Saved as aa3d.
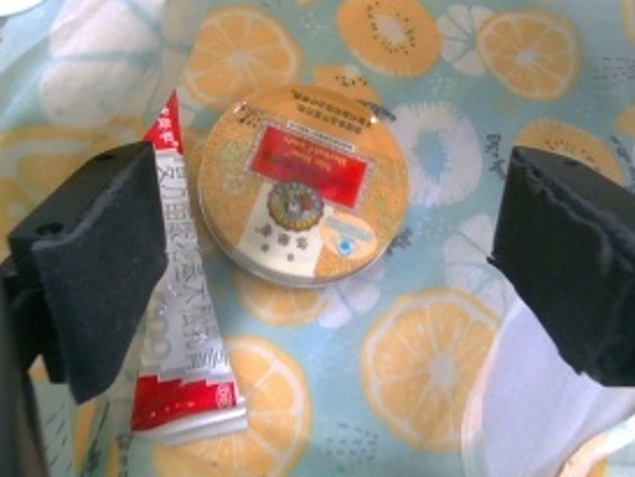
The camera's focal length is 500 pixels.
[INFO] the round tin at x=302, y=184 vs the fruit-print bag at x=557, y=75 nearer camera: round tin
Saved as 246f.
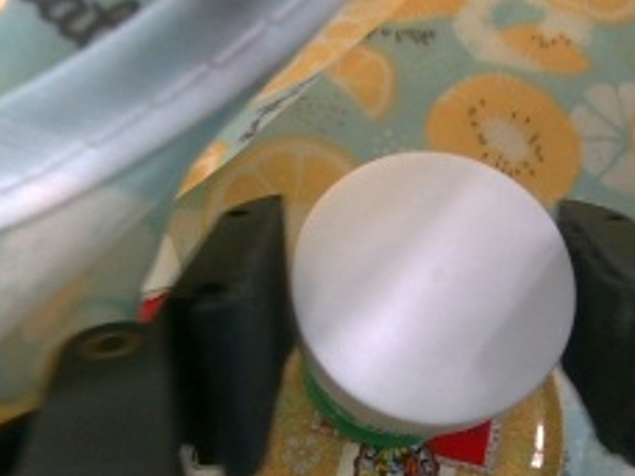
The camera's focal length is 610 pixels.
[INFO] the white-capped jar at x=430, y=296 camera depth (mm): 77
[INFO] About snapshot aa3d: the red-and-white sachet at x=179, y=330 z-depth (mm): 149
